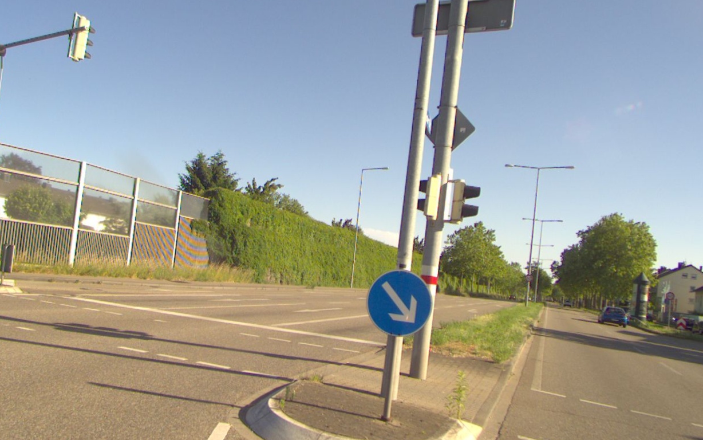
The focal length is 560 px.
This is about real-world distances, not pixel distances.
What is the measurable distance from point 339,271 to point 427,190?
45873 millimetres

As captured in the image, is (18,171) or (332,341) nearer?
(332,341)

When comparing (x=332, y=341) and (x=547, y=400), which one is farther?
(x=332, y=341)

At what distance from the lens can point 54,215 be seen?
24524 mm

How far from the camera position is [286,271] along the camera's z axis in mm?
43080

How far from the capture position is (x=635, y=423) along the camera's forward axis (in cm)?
807

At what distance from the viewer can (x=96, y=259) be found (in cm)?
2638

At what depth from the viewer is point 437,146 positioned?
8.81m

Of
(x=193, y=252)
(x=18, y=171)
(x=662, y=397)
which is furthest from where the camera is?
(x=193, y=252)

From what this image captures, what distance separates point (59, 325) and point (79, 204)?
1768cm

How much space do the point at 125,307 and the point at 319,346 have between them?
6.51 metres

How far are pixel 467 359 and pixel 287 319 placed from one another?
257 inches

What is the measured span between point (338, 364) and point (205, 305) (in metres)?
10.2

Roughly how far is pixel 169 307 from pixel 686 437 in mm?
12445

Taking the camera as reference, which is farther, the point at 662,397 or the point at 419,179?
the point at 662,397

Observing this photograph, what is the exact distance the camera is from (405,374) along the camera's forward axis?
28.3ft

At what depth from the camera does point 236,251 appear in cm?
3703

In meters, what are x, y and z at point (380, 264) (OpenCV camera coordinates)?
(3.31, 5.28, 68.91)

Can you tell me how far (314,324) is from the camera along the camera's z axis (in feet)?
50.3

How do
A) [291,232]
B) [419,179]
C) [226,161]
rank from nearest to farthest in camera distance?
[419,179] → [291,232] → [226,161]

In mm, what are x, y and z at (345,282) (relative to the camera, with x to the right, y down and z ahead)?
(-671, 5880, 55654)

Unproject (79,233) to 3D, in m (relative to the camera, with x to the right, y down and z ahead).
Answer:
(-12.87, 0.57, 25.41)

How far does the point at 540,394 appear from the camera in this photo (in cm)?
917
